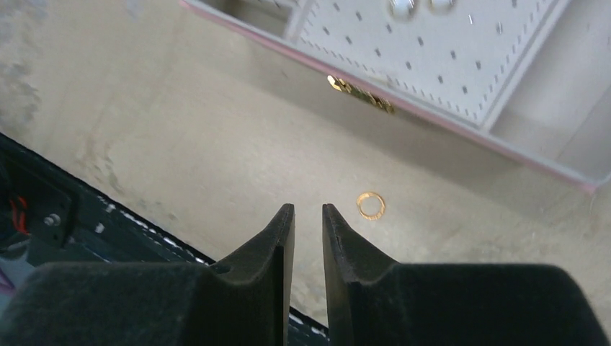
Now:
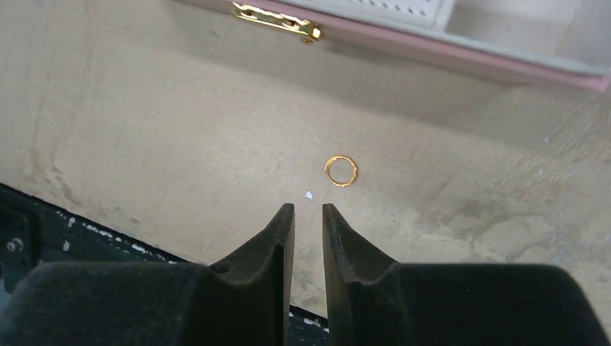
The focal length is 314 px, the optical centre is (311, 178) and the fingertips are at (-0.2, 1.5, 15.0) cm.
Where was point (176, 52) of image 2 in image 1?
[248, 82]
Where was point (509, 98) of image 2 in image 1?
[518, 173]
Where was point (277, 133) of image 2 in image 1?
[321, 165]
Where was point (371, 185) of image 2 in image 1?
[394, 222]
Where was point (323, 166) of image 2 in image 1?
[356, 200]
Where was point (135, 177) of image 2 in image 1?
[182, 179]
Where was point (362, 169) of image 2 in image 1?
[389, 207]
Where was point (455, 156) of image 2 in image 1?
[468, 210]
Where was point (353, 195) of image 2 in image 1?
[377, 228]
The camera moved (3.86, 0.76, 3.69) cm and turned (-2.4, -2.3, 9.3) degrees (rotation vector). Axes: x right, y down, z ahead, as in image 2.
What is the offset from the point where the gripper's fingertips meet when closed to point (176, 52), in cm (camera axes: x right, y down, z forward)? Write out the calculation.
Same point in image 1: (248, 82)
Lens distortion: small
Corrected for the turn = (248, 82) rotated by (2.4, 2.3, -9.3) degrees = (244, 79)
Disparity in x = 244 - 176 = 68 px
Pixels from centre = 244 - 311 = -67 px
Depth = (focal length * move right - pixels from centre * move ahead) / disparity = (314 * 3.86 - (-67) * 3.69) / 68 = (1212.04 - (-247.23)) / 68 = 1459.27 / 68 = 21.5 cm
Right of the camera = (x - centre x) * depth / focal length = (176 - 311) * 21.5 / 314 = -9.2 cm
Down from the camera = (y - centre y) * depth / focal length = (52 - 178) * 21.5 / 314 = -8.6 cm
Offset = (right, down, depth) - fingertips = (-9.2, -8.6, 21.5) - (-0.2, 1.5, 15.0) = (-9.0, -10.1, 6.5) cm
Between the fingers? no
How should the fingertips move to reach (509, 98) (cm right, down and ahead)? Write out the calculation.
Same point in image 1: (518, 173)
Lens distortion: small
Corrected for the turn = (518, 173) rotated by (2.4, 2.3, -9.3) degrees = (533, 124)
Disparity in y = 124 - 98 = 26 px
Pixels from centre = 124 - 178 = -54 px
Depth = (focal length * move down - pixels from centre * move ahead) / disparity = (314 * 0.76 - (-54) * 3.69) / 26 = (238.64 - (-199.26)) / 26 = 437.9 / 26 = 16.8 cm
Right of the camera = (x - centre x) * depth / focal length = (509 - 311) * 16.8 / 314 = 10.6 cm
Down from the camera = (y - centre y) * depth / focal length = (98 - 178) * 16.8 / 314 = -4.3 cm
Offset = (right, down, depth) - fingertips = (10.6, -4.3, 16.8) - (-0.2, 1.5, 15.0) = (10.8, -5.8, 1.8) cm
Between the fingers? no
